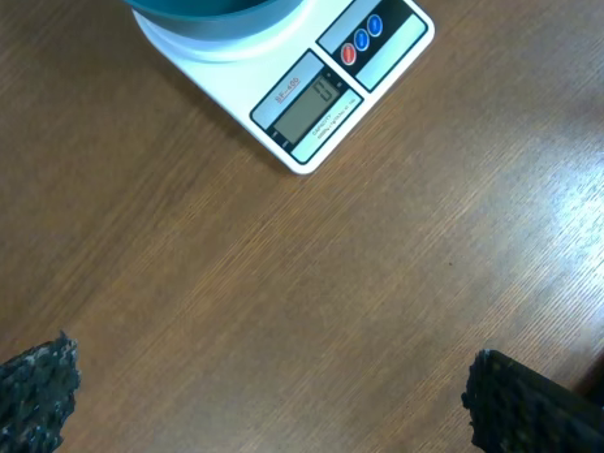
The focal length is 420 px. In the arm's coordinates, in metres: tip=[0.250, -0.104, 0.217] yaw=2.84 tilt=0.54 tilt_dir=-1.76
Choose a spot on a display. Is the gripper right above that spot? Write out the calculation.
Display: at (320, 95)
Where the gripper would land: (298, 287)
Gap right in the picture: about 0.016 m
Gap up in the picture: about 0.142 m
Picture right, in the arm's axes = (cos(yaw), sin(yaw)) = (cos(2.84), sin(2.84)) = (-0.955, 0.297)
Picture up, in the arm's axes = (-sin(yaw), cos(yaw)) = (-0.297, -0.955)
Move = gap right * picture right + gap up * picture up = 0.016 * (-0.955, 0.297) + 0.142 * (-0.297, -0.955) = (-0.057, -0.131) m
New position = tip + move = (0.250, -0.104) + (-0.057, -0.131) = (0.193, -0.235) m
Distance to move = sqrt((-0.057)^2 + (-0.131)^2) = 0.143 m
Lined up (within 0.02 m)? 0.143 >= 0.02, so no
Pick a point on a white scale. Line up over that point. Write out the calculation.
White scale: at (297, 77)
Where the gripper would land: (298, 287)
Gap right in the picture: about -0.001 m
Gap up in the picture: about 0.155 m
Picture right, in the arm's axes = (cos(yaw), sin(yaw)) = (cos(2.84), sin(2.84)) = (-0.955, 0.297)
Picture up, in the arm's axes = (-sin(yaw), cos(yaw)) = (-0.297, -0.955)
Move = gap right * picture right + gap up * picture up = -0.001 * (-0.955, 0.297) + 0.155 * (-0.297, -0.955) = (-0.045, -0.148) m
New position = tip + move = (0.250, -0.104) + (-0.045, -0.148) = (0.205, -0.252) m
Distance to move = sqrt((-0.045)^2 + (-0.148)^2) = 0.155 m
Already lined up (within 0.02 m)? 0.155 >= 0.02, so no
